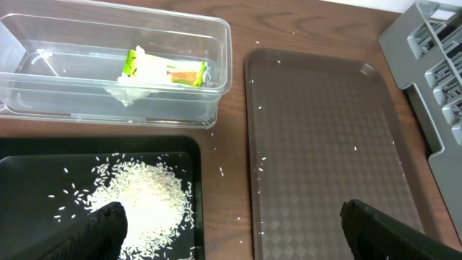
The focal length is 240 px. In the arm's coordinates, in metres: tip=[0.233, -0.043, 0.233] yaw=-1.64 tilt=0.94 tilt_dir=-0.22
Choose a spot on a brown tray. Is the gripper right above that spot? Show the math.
Brown tray: at (326, 137)
Going straight down, the gripper lands at: (193, 237)
Error right in the image: about 0.219 m
Error up in the image: about 0.164 m
Image right, in the arm's axes = (cos(yaw), sin(yaw)) = (cos(-1.64), sin(-1.64)) = (-0.069, -0.998)
Image up, in the arm's axes = (-sin(yaw), cos(yaw)) = (0.998, -0.069)
Move = error right * image right + error up * image up = 0.219 * (-0.069, -0.998) + 0.164 * (0.998, -0.069) = (0.149, -0.230) m
Target = tip + move = (0.233, -0.043) + (0.149, -0.230) = (0.382, -0.273) m
Distance to move = sqrt(0.149^2 + (-0.230)^2) = 0.274 m
Lined up (within 0.02 m)? 0.274 >= 0.02, so no
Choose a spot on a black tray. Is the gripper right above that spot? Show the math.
Black tray: at (36, 158)
Going straight down, the gripper lands at: (193, 237)
Error right in the image: about -0.218 m
Error up in the image: about 0.092 m
Image right, in the arm's axes = (cos(yaw), sin(yaw)) = (cos(-1.64), sin(-1.64)) = (-0.069, -0.998)
Image up, in the arm's axes = (-sin(yaw), cos(yaw)) = (0.998, -0.069)
Move = error right * image right + error up * image up = -0.218 * (-0.069, -0.998) + 0.092 * (0.998, -0.069) = (0.107, 0.211) m
Target = tip + move = (0.233, -0.043) + (0.107, 0.211) = (0.340, 0.168) m
Distance to move = sqrt(0.107^2 + 0.211^2) = 0.237 m
Lined up (within 0.02 m)? 0.237 >= 0.02, so no
